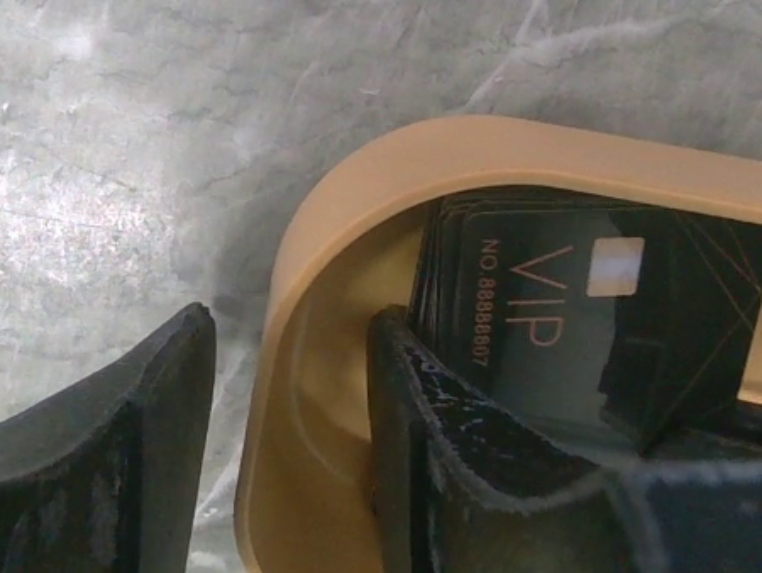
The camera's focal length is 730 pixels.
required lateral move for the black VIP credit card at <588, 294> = right
